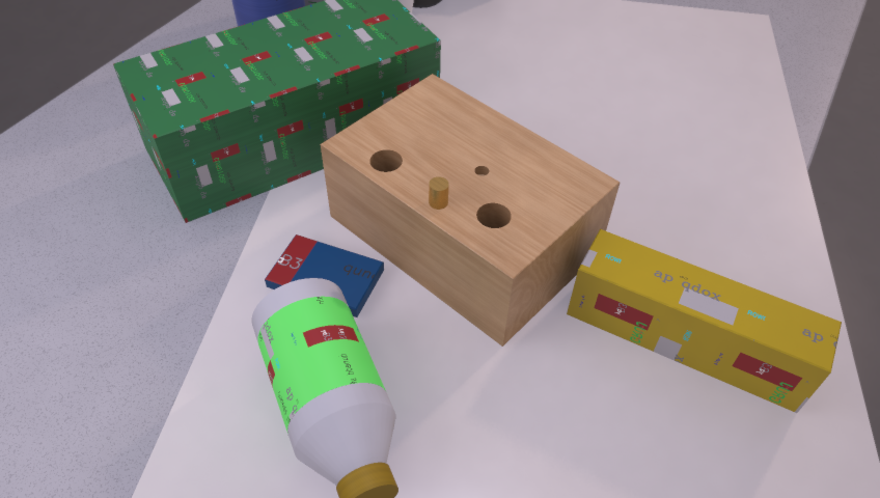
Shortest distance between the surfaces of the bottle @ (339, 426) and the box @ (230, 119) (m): 0.132 metres
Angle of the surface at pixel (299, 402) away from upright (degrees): 50°
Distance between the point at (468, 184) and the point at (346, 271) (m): 0.105 metres
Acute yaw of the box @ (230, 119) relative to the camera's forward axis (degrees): 57°
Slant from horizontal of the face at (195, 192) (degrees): 90°
